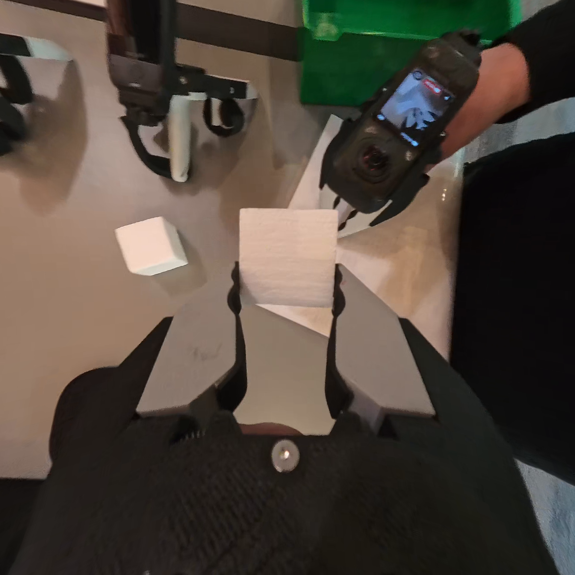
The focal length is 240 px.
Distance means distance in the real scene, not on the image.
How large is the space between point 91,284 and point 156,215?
0.115 metres

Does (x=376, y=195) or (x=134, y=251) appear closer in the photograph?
(x=376, y=195)

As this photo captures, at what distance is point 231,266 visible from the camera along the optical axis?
0.406 ft

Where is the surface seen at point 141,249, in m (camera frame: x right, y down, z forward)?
(-0.155, -0.040, 0.255)

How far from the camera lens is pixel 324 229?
119mm

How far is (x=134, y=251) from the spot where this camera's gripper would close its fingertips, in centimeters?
19.3

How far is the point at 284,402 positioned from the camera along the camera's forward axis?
31.3cm

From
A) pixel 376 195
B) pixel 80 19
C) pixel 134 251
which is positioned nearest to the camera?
pixel 376 195

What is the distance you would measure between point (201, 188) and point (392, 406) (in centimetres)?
32.7

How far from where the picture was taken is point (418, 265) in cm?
32.2

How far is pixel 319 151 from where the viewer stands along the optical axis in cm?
32.9

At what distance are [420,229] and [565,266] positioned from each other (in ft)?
0.471

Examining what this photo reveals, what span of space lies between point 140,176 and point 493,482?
1.273 feet

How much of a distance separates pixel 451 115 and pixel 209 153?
0.897ft

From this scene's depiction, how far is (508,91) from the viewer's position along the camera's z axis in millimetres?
195

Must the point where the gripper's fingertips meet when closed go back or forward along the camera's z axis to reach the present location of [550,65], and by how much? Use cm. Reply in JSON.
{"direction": "forward", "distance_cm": 3.6}

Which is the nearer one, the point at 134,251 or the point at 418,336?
the point at 418,336

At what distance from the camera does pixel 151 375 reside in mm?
70

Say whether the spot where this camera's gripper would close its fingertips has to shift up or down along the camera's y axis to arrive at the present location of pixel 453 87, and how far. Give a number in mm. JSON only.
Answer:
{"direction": "up", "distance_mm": 103}

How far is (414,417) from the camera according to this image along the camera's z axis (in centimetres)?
6.1

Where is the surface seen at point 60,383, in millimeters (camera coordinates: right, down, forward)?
(-271, 114, 287)

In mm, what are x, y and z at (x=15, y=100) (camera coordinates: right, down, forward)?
(-303, -208, 269)

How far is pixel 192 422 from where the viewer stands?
63 mm

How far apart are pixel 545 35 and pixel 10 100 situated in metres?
0.509

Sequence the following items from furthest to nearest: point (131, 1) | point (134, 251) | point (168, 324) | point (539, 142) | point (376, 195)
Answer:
point (539, 142), point (134, 251), point (131, 1), point (376, 195), point (168, 324)

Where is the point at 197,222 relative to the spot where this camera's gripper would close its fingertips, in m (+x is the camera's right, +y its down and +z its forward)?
(-0.116, -0.069, 0.159)

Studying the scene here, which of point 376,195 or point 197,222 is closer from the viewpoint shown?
point 376,195
